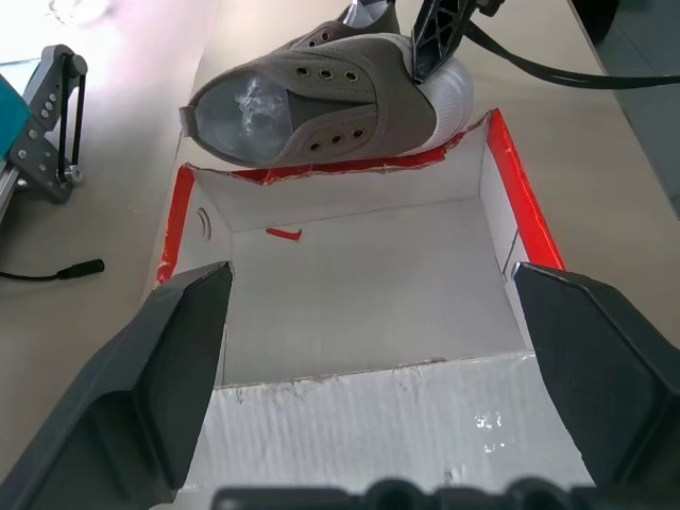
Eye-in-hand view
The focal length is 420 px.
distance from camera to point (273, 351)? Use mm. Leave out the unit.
273
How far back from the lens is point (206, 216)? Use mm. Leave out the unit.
280
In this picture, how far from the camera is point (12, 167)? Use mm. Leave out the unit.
333
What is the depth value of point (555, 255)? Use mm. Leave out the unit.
188
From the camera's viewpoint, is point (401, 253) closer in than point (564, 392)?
no
